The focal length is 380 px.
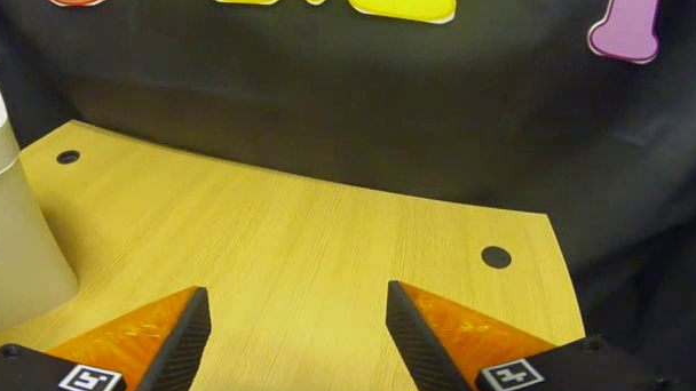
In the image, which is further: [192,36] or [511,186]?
[511,186]

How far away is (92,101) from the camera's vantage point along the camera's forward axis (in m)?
0.63

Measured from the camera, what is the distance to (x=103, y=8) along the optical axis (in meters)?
0.47

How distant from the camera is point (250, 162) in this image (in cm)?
70.4

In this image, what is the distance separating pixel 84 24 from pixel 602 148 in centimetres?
101.1

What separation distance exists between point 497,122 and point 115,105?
736 mm

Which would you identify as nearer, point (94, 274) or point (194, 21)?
point (94, 274)

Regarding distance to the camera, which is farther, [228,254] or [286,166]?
[286,166]

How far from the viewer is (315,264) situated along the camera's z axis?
1.778 ft

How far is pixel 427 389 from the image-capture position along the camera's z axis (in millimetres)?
108

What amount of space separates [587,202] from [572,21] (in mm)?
410

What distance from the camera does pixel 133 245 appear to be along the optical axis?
49.8 cm

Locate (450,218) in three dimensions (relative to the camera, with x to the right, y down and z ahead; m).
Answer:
(0.193, 0.055, 0.674)

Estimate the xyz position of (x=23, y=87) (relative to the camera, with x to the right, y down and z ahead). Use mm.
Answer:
(-827, -271, 624)

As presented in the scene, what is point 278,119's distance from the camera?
0.60 metres

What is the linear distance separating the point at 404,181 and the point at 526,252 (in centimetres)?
27.7

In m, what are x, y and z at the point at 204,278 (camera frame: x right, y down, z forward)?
(-0.197, 0.141, 0.482)

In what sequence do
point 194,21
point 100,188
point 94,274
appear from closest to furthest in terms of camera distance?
point 94,274 → point 194,21 → point 100,188

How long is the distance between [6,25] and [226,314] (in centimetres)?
91.6

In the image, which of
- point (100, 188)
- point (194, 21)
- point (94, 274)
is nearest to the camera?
point (94, 274)

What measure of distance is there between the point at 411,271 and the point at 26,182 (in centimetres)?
52.9

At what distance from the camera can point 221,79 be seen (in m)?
0.55

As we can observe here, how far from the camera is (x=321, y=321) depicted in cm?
45.9
